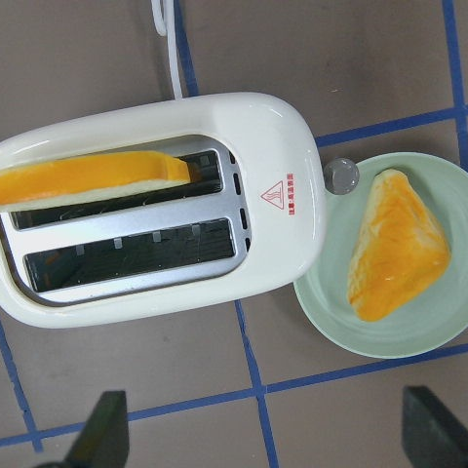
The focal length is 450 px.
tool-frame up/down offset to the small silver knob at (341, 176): up by 8 cm
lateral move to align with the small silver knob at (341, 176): right by 6 cm
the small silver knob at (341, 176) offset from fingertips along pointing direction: 15 cm
